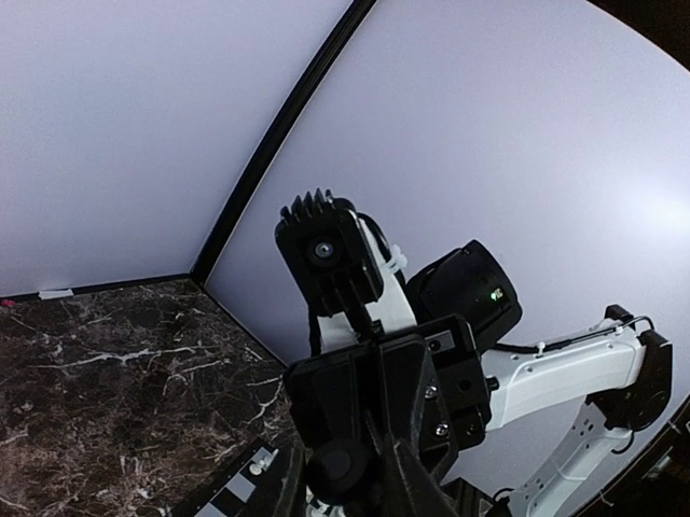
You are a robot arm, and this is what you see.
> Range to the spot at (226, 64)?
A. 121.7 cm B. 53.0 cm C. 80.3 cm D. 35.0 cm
B.
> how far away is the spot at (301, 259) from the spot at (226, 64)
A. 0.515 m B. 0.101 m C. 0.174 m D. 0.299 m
A.
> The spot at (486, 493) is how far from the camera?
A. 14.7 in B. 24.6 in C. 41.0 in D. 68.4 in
B.
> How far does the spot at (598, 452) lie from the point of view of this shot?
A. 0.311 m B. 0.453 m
A.
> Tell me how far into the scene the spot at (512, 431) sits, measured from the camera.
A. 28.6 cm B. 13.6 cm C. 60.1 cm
C.
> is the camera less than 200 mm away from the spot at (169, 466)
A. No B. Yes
A.
